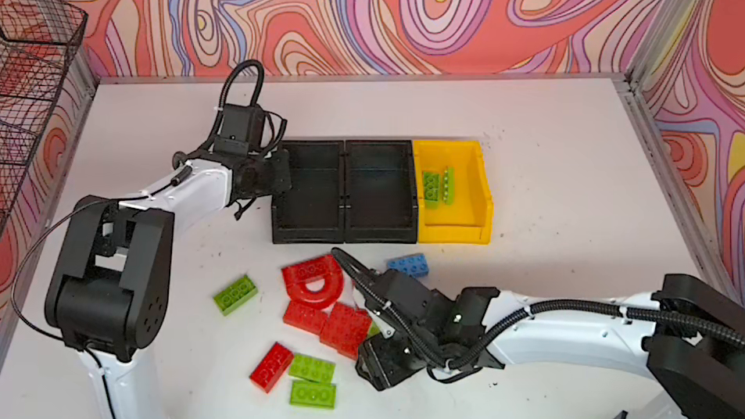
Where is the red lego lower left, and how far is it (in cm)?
(277, 358), 83.7 cm
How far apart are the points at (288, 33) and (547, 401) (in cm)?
80.9
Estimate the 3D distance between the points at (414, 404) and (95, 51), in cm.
93.2
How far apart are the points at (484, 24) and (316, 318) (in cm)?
68.3
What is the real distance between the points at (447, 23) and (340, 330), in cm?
65.8
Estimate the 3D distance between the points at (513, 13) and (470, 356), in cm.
77.3
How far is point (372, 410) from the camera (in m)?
0.81
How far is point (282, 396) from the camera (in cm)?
82.1
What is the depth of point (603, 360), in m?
0.52
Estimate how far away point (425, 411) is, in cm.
80.9
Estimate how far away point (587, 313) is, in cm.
53.0
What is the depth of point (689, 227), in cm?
104.8
